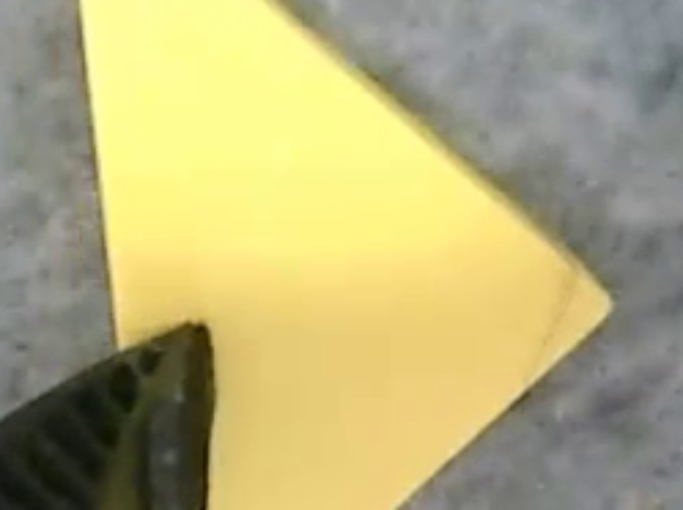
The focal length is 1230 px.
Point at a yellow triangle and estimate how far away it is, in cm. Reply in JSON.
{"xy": [382, 302], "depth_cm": 12.4}
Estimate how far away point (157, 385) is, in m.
0.11
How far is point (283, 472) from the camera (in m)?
0.13
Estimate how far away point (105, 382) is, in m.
0.11
